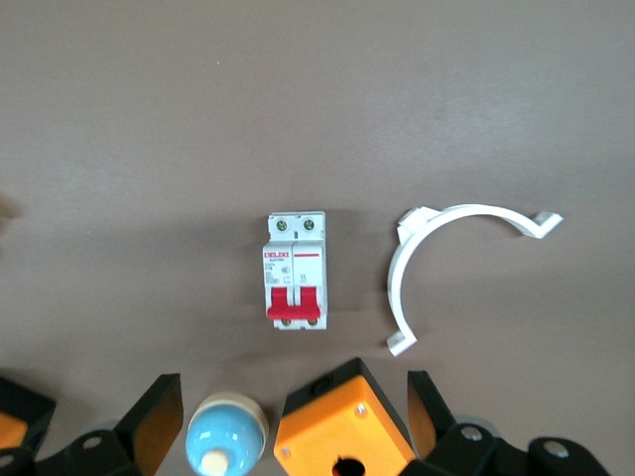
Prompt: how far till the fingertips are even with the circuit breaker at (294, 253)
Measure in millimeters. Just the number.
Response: 72

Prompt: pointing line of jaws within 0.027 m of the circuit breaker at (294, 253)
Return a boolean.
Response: False

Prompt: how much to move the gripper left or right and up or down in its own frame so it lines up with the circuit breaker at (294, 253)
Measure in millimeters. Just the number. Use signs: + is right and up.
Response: (-4, 44)

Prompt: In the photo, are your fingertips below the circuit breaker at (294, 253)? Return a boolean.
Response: True

